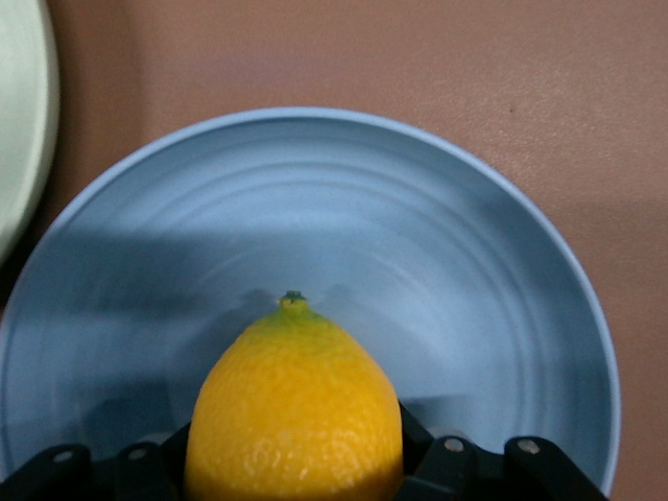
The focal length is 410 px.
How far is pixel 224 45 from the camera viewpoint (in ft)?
0.46

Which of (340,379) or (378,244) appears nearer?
(340,379)

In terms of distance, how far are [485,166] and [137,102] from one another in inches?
4.71

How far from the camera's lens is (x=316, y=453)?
88 mm

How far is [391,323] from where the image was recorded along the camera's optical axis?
141 mm

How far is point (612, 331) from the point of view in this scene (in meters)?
0.15

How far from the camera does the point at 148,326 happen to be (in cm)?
14.1

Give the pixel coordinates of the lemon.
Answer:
[297,418]

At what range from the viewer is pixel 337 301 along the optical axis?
141 mm

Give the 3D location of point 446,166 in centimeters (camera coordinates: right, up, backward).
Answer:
(3.3, 2.6, -12.0)

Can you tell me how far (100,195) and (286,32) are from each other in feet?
0.27

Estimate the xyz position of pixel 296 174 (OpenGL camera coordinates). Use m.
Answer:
(-0.013, 0.025, -0.131)

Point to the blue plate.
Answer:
(313,209)

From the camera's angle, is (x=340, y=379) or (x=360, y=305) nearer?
(x=340, y=379)

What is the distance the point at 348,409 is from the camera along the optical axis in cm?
9.4

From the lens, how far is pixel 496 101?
14.0cm

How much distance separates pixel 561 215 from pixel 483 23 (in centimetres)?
7.2

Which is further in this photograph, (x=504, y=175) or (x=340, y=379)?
(x=504, y=175)

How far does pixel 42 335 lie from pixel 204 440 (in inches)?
2.89
